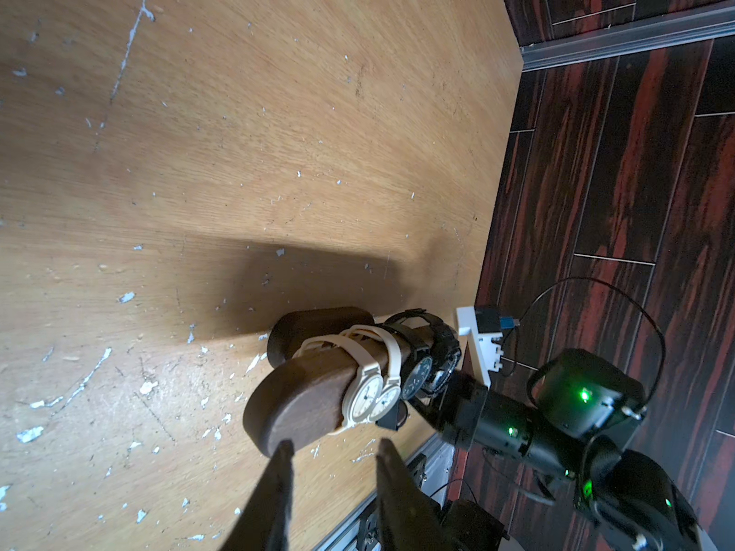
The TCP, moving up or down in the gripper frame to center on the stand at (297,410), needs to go 4 centimeters down.
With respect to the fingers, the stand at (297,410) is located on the left.
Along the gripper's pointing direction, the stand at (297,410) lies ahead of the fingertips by 5 centimeters.
